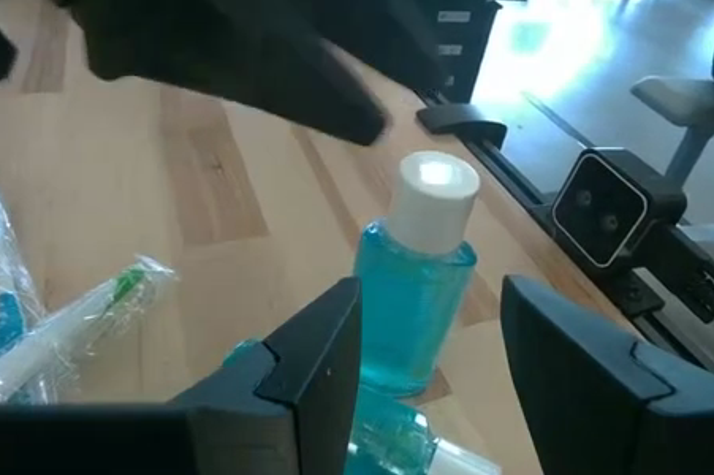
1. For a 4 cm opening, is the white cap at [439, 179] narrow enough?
Yes.
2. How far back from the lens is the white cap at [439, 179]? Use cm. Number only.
13.4
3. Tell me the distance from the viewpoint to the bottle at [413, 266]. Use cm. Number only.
14.1
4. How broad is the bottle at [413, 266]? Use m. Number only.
0.033
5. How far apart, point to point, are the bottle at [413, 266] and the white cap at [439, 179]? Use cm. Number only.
2.5
